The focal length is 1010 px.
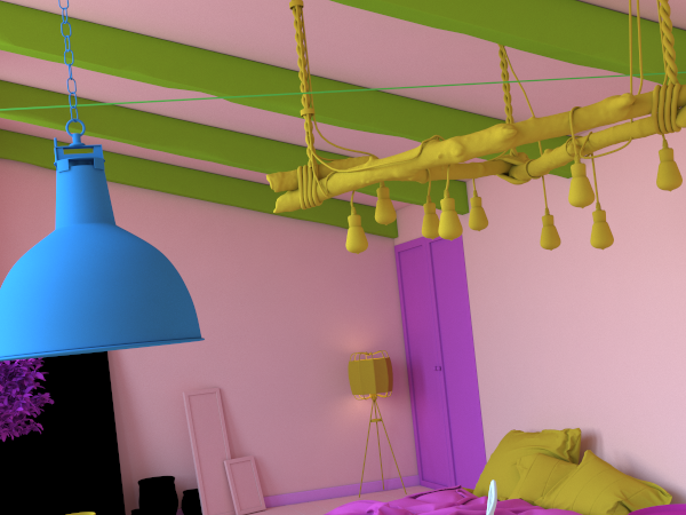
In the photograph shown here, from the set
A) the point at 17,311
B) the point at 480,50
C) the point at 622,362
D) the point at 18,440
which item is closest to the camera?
the point at 17,311

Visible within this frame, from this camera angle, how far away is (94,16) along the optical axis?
6.40 m

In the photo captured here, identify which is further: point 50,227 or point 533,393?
point 50,227

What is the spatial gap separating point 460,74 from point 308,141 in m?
2.16

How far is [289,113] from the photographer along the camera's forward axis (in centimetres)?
697

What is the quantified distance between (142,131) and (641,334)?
13.9ft

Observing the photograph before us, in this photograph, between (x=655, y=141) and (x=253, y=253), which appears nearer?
(x=655, y=141)

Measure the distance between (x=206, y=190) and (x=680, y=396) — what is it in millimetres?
5354

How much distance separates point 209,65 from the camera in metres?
6.72

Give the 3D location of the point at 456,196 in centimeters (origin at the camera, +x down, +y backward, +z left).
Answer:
(-54, -920, -101)

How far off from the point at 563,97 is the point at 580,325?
5.89 ft

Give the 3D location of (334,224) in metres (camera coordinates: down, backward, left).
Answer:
(-0.34, -10.69, 0.09)

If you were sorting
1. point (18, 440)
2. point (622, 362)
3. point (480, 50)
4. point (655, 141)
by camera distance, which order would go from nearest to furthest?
point (480, 50) < point (655, 141) < point (622, 362) < point (18, 440)

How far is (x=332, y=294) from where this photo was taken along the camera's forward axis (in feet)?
35.1

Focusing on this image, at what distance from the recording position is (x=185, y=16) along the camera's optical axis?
6204 millimetres

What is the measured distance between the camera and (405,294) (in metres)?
10.8

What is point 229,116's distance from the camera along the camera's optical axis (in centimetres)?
820

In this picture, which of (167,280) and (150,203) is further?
(150,203)

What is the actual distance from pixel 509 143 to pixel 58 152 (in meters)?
2.16

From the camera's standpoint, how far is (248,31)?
6.31m

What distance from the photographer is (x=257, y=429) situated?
10297mm

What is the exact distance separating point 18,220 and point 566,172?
5.30 metres

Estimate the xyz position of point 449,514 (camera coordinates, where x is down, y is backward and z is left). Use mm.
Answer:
(1601, -6297, -666)
